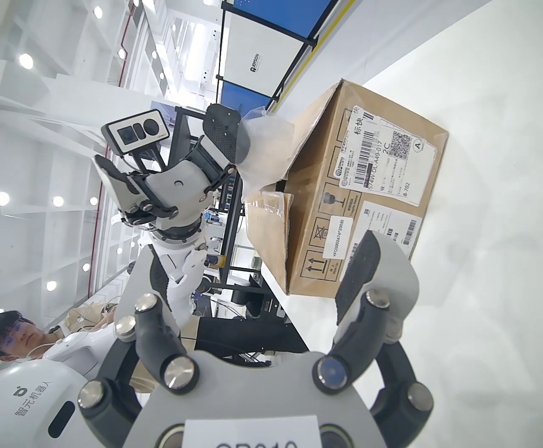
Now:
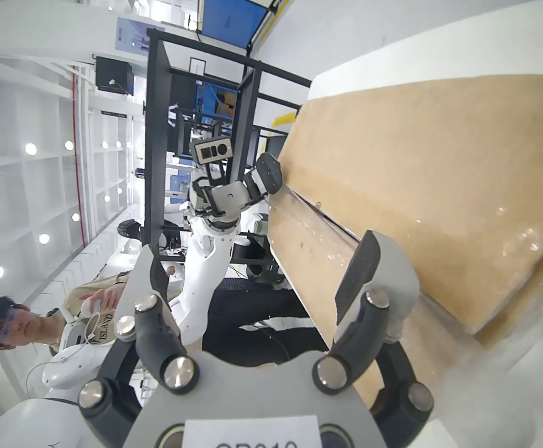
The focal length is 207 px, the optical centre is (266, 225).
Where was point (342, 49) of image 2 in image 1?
hidden
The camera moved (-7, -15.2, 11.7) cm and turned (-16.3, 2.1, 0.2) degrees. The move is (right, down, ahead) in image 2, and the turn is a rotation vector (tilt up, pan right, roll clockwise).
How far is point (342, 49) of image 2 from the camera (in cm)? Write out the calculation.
Match in image 1: hidden, so can't triangulate
Depth by eye ≈ 136.8 cm
